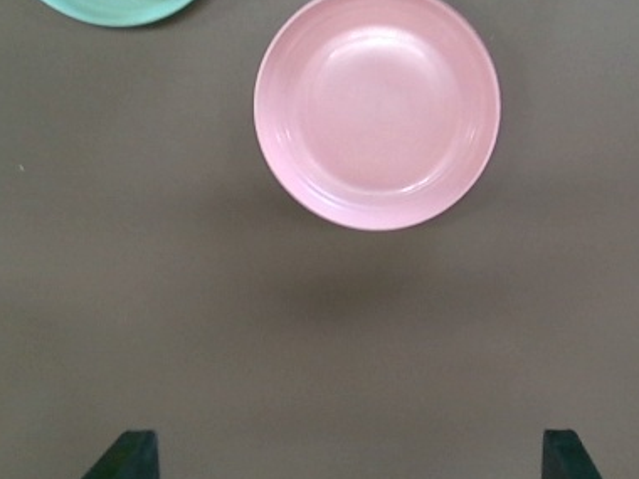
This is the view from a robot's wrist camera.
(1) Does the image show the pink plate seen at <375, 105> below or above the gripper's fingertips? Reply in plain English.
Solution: In the image, the pink plate seen at <375, 105> is above the gripper's fingertips.
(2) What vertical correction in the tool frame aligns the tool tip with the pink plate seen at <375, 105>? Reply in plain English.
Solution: 0.107 meters up relative to the gripper axis.
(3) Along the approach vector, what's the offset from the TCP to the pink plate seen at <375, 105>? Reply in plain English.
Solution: Roughly 0.393 meters.
